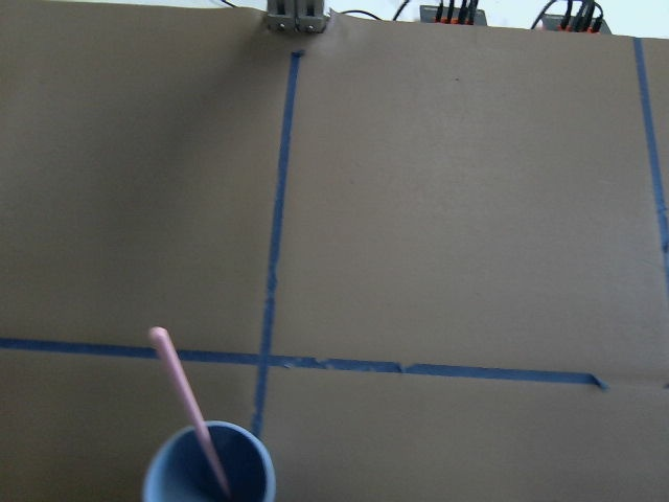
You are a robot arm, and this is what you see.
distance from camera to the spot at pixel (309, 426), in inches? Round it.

17 in

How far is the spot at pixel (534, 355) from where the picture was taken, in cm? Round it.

45 cm

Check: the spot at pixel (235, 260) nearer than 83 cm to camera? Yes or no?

yes

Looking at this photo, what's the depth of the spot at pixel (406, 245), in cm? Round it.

48 cm

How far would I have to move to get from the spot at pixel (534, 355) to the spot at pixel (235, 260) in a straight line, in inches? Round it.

12 in

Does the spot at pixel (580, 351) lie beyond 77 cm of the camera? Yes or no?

no

